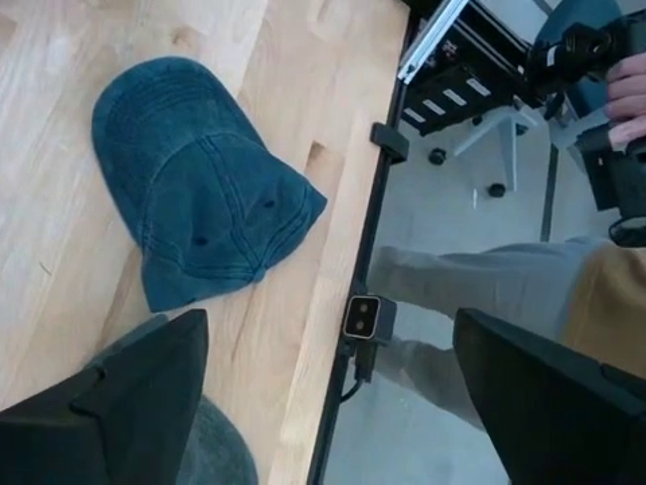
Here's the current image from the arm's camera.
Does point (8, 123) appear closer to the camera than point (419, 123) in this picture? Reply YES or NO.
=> YES
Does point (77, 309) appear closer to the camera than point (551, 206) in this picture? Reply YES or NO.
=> YES
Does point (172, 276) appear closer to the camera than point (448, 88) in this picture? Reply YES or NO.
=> YES
